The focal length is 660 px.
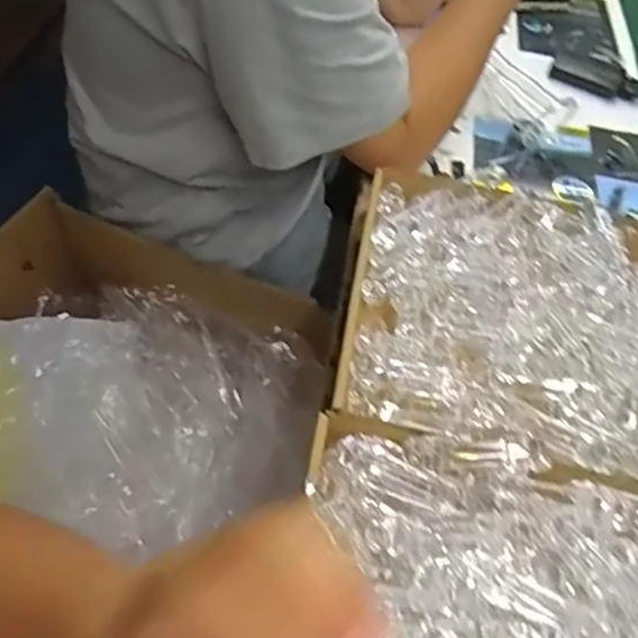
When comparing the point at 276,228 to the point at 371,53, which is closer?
the point at 371,53

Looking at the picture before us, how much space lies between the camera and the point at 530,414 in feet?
1.710

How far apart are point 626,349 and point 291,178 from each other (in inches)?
16.32

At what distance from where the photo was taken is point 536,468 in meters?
0.452

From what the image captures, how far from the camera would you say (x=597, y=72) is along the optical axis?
852 mm

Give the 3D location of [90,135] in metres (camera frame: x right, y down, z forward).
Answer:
(-0.260, -0.210, 0.730)

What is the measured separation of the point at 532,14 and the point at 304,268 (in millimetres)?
523

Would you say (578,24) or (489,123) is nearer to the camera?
(489,123)

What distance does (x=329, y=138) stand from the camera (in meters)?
0.613

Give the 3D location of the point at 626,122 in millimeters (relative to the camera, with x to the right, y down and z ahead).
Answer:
(371, -241, 804)

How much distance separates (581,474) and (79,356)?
55.5cm

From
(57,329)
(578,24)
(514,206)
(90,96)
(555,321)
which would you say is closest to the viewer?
(555,321)

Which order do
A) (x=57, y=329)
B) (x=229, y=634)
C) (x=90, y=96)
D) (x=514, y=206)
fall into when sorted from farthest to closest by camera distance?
(x=57, y=329) → (x=90, y=96) → (x=514, y=206) → (x=229, y=634)

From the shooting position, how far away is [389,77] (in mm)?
584

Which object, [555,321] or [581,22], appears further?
[581,22]

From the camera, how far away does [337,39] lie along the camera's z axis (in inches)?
21.29

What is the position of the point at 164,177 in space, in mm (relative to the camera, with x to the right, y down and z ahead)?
(-172, -159, 722)

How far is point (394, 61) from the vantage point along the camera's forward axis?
58.2 centimetres

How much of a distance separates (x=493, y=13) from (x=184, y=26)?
287 mm

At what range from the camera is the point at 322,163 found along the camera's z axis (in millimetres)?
877

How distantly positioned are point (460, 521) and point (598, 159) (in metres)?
0.517

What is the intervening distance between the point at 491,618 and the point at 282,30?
44.8cm

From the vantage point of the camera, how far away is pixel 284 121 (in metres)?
0.595
